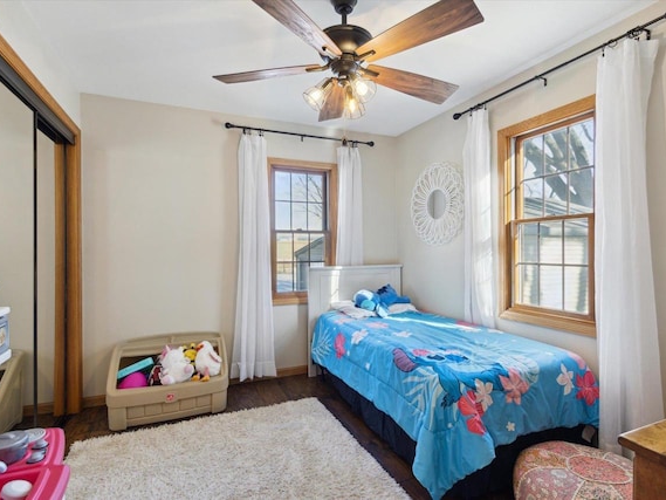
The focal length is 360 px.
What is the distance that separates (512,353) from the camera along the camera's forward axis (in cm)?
220

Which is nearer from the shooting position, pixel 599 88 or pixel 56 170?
pixel 599 88

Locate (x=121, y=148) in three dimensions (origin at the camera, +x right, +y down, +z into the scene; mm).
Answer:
(-1877, -905, 3214)

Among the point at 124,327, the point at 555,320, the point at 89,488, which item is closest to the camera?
the point at 89,488

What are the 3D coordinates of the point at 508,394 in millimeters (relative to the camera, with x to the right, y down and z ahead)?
(924, 756, 1857)

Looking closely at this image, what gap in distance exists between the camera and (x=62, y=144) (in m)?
2.91

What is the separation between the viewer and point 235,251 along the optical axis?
3.58 m

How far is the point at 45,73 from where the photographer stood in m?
2.31

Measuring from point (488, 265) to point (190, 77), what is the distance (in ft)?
9.30

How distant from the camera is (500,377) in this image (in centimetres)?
188

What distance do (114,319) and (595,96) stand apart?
4.02m

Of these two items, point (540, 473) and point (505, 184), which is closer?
point (540, 473)

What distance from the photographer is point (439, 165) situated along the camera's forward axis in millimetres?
3582

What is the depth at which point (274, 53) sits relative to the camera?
2478 mm

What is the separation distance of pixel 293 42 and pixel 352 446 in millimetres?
2673

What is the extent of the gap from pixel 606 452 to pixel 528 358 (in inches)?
22.1

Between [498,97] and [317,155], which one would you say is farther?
[317,155]

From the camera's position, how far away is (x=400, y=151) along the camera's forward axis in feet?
14.0

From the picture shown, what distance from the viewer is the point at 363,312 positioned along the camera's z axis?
136 inches

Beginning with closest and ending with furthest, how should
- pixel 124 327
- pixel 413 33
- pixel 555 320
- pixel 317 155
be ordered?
pixel 413 33 → pixel 555 320 → pixel 124 327 → pixel 317 155

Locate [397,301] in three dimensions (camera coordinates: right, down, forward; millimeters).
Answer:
(676, 537, 3718)

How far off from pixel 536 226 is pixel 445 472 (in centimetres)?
191

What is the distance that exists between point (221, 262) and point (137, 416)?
56.7 inches
